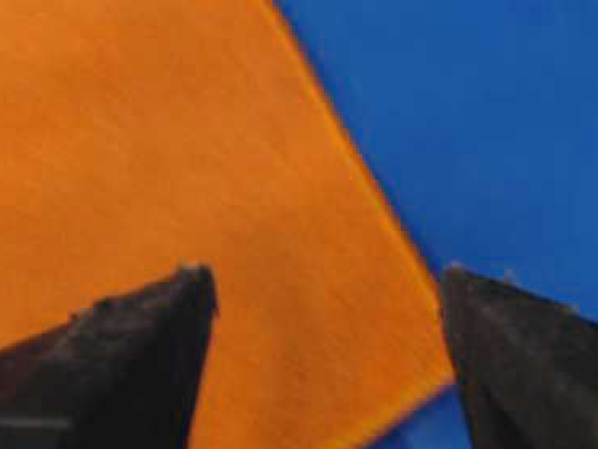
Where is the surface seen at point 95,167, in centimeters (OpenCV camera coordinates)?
(-6.1, -1.7, 31.4)

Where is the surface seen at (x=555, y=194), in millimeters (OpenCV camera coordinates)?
(75, -9, 303)

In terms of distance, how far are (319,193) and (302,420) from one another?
0.068 m

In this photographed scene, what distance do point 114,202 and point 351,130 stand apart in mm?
74

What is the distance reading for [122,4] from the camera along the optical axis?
0.344 metres

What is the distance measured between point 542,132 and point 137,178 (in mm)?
123

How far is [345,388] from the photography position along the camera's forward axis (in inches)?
11.01

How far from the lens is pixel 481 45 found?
1.085ft

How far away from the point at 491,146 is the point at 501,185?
0.014 meters

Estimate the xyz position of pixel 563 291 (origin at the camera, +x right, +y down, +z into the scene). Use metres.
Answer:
(0.074, 0.019, 0.289)

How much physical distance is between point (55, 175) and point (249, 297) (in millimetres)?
72

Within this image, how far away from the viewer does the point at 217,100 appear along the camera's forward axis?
32.4 centimetres

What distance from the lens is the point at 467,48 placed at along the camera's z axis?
13.02 inches

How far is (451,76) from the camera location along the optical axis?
1.068ft

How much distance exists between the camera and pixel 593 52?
1.076 ft

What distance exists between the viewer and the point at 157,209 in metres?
0.306

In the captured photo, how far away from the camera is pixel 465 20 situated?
0.336m

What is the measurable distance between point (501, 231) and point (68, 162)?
5.12 inches
